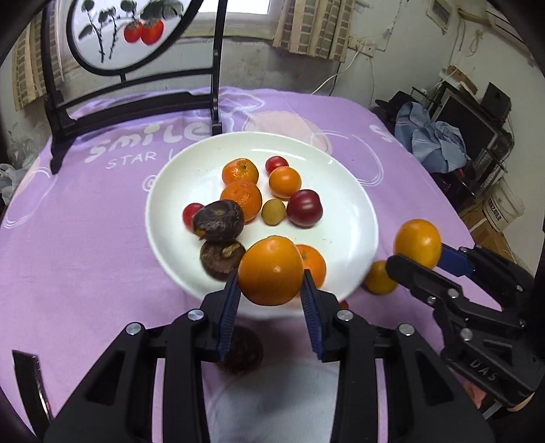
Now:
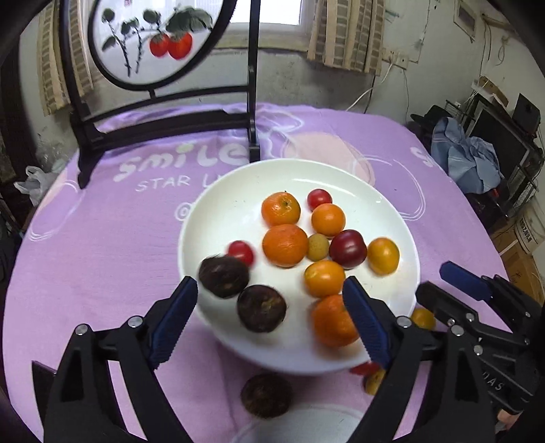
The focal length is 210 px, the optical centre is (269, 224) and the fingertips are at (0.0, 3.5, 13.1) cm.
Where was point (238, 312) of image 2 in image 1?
[202, 261]
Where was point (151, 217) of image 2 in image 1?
[120, 190]
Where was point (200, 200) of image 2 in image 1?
[164, 170]
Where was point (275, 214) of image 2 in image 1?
[234, 177]
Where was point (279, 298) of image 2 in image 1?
[238, 243]
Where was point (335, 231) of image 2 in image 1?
[291, 191]
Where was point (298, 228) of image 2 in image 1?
[255, 187]
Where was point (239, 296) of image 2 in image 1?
[202, 247]
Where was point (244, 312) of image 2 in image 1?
[206, 260]
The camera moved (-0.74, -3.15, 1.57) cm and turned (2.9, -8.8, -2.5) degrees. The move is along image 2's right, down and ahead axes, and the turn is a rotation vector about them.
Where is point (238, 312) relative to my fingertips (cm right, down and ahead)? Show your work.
Match in image 1: (202, 261)
Lens distortion: too large to triangulate
Estimated depth ≈ 15.9 cm
Right of the camera ≈ -2.5 cm
Down from the camera ≈ 7.1 cm
From the fingertips = (right, down, depth) − fingertips = (-2.5, 7.1, 15.9) − (0.0, 3.5, 13.1) = (-2.5, 3.6, 2.8) cm
Would the fingertips close on that exact spot? no
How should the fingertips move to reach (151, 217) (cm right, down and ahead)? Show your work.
Match in image 1: (120, 190)
Lens distortion: too large to triangulate
Estimated depth ≈ 24.0 cm
Right of the camera ≈ -15.3 cm
Down from the camera ≈ -1.0 cm
From the fingertips = (right, down, depth) − fingertips = (-15.3, -1.0, 24.0) − (0.0, 3.5, 13.1) = (-15.3, -4.5, 10.9) cm
Would the fingertips close on that exact spot? no
